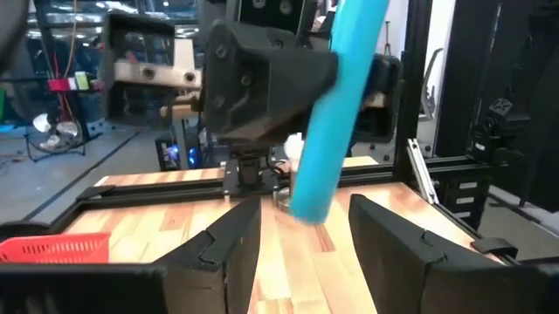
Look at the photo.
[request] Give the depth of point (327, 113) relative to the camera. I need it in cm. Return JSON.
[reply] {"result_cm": 10.5}
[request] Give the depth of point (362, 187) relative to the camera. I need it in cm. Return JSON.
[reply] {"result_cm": 66.1}
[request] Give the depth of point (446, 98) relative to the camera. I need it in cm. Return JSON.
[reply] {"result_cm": 271.8}
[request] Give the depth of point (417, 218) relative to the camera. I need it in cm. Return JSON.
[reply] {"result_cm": 53.1}
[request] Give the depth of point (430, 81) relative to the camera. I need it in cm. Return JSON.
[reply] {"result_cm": 293.7}
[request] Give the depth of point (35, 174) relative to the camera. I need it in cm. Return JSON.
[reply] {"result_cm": 308.1}
